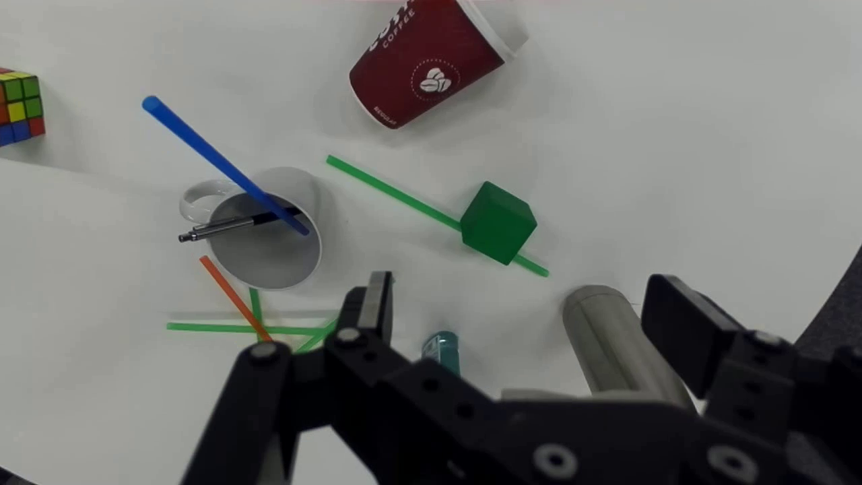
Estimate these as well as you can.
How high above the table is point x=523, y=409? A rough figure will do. Its height is 0.36 metres.
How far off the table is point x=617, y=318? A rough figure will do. Its height is 0.07 metres.
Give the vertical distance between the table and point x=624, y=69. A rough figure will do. Its height is 0.00 metres.
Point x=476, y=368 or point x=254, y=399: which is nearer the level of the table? Point x=476, y=368 is lower.
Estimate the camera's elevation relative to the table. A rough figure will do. It's 0.42 metres up.
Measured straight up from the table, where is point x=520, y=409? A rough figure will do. It's 0.36 metres up.
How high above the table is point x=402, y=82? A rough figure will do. Its height is 0.07 metres.
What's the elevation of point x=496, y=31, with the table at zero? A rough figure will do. It's 0.09 metres up.
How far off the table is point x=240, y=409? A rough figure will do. It's 0.36 metres up.
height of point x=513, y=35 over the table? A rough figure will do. Its height is 0.08 metres.
